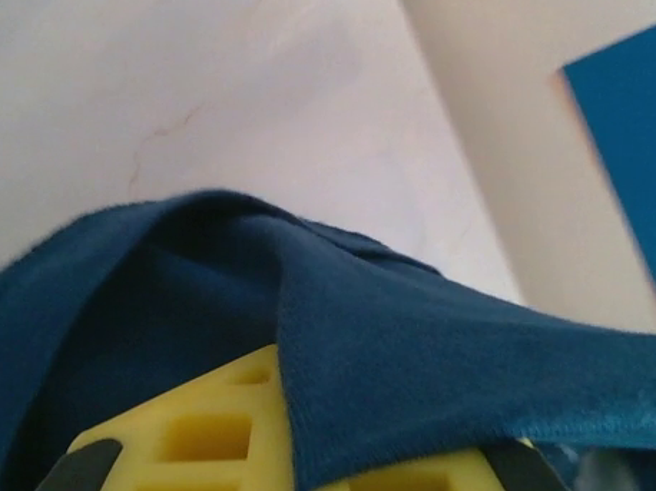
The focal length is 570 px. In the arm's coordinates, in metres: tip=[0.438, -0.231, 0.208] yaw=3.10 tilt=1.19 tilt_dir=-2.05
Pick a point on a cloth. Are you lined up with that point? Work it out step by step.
Cloth: pixel (404, 355)
Spot straight below the gripper: (299, 376)
Error right in the image: about -0.003 m
Error up in the image: about -0.001 m
Image right, in the arm's axes = (cos(yaw), sin(yaw)) = (cos(3.10), sin(3.10)) = (-0.999, 0.042)
Image up, in the arm's axes = (-sin(yaw), cos(yaw)) = (-0.042, -0.999)
Move = error right * image right + error up * image up = -0.003 * (-0.999, 0.042) + (-0.001) * (-0.042, -0.999) = (0.003, 0.001) m
Target = tip + move = (0.438, -0.231) + (0.003, 0.001) = (0.441, -0.230) m
Length of the move = sqrt(0.003^2 + 0.001^2) = 0.003 m
Lined up (within 0.02 m)? 0.003 < 0.02, so yes
